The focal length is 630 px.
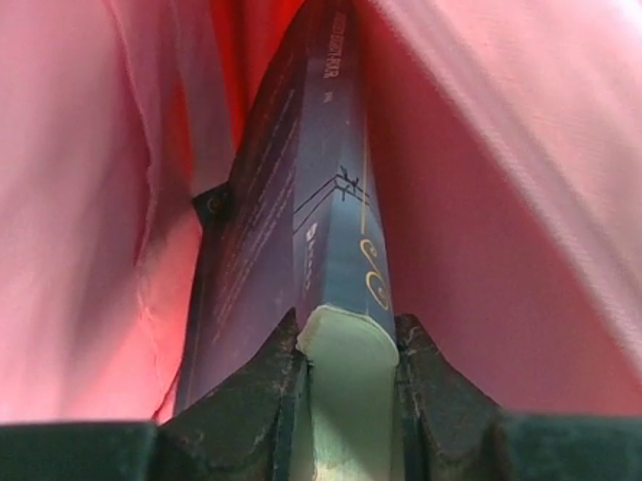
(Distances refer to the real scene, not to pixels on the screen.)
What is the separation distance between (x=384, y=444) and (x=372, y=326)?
22 mm

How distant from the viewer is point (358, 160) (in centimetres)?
15.3

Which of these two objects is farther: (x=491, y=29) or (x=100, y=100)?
(x=100, y=100)

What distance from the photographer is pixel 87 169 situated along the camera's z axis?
8.66 inches

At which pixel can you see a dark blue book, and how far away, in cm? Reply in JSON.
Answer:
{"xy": [303, 208], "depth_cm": 14.6}

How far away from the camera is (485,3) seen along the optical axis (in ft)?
0.336

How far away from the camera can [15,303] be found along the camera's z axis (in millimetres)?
193

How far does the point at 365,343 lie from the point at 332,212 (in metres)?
0.034

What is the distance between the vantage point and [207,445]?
7.0cm

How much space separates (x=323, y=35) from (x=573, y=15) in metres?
0.106

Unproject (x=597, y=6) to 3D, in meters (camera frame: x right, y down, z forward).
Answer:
(0.047, -0.040, 0.102)

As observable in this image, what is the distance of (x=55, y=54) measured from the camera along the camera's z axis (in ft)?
0.610

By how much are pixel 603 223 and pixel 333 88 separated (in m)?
0.097

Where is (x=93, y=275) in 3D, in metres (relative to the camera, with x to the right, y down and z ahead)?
(-0.086, 0.013, 0.241)

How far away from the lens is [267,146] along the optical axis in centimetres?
19.9

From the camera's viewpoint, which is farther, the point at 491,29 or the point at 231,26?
the point at 231,26

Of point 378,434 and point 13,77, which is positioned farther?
point 13,77

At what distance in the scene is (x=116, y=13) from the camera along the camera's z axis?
20.9cm
